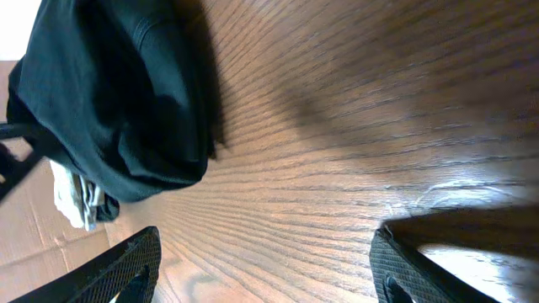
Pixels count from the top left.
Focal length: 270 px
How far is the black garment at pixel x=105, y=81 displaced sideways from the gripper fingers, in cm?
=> The horizontal offset in the image from the tool tip to the black garment at pixel x=105, y=81 is 9.0 centimetres to the left.
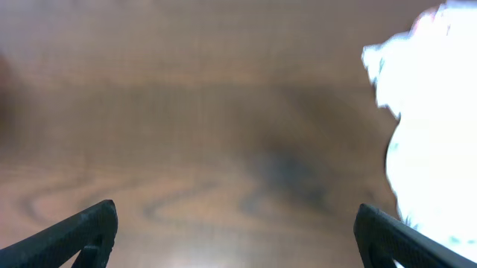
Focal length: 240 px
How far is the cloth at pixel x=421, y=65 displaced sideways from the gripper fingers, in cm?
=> The horizontal offset in the image from the tool tip to the cloth at pixel x=421, y=65 is 27.3 centimetres to the right.
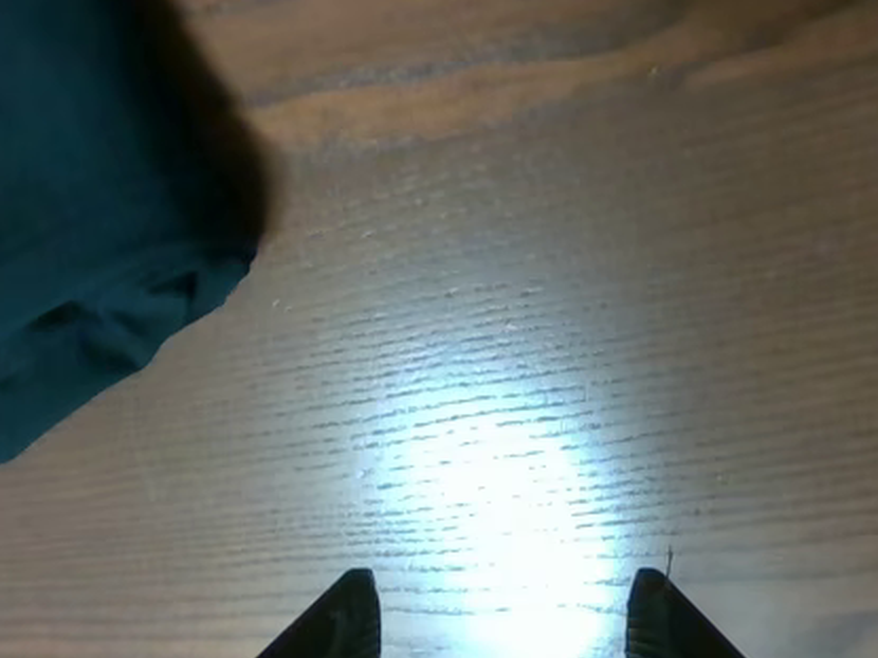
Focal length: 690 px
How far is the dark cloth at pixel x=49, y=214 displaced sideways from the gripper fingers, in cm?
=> The horizontal offset in the image from the tool tip to the dark cloth at pixel x=49, y=214 is 12.3 centimetres to the left.
